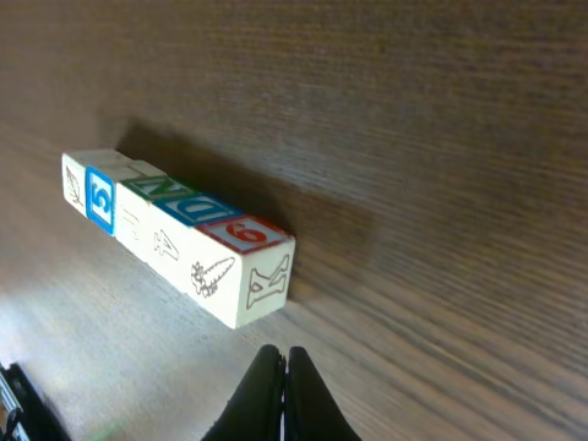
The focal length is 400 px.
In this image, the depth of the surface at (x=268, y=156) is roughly 160 mm.
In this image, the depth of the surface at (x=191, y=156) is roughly 192 mm.
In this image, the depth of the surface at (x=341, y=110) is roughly 135 mm.
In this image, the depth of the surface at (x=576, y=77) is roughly 94 mm.
